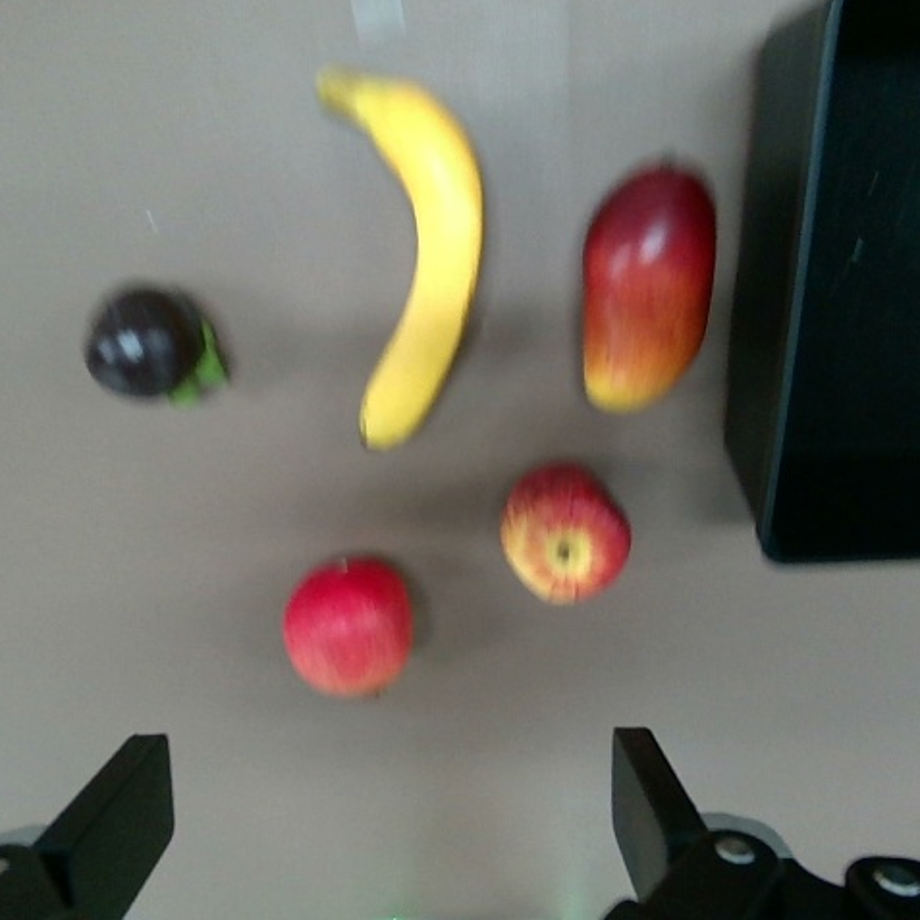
In the gripper's frame, the banana sits relative to its pointing line, up or down, at 15.1 centimetres up.
The sideways and vertical offset from the gripper's axis to the apple is 7.3 centimetres to the right and 0.6 centimetres up.
Between the box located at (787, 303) and the dark fruit located at (145, 344), the closer to the fingers is the box.
Relative to the gripper, the red round fruit located at (350, 625) is on the left.
Measured from the fingertips in the gripper frame, the mango lies 10.4 centimetres to the right, 12.8 centimetres up and 19.4 centimetres forward.
